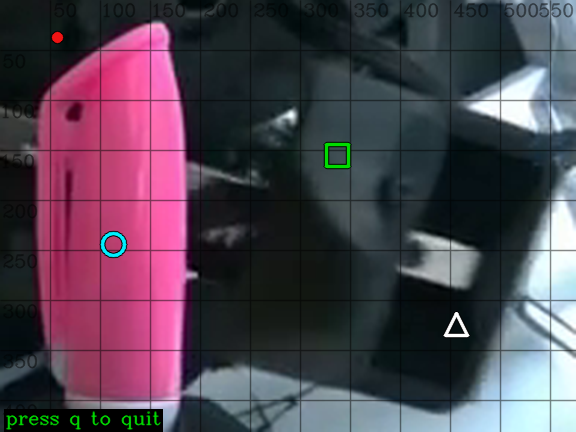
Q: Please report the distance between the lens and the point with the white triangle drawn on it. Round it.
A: approx. 8 in
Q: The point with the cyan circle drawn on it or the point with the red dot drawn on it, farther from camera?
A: the point with the red dot drawn on it
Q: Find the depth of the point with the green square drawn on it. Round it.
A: approx. 7 in
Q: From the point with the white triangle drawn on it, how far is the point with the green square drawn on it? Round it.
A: approx. 2 in
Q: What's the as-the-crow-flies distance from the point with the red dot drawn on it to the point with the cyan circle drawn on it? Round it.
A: approx. 5 in
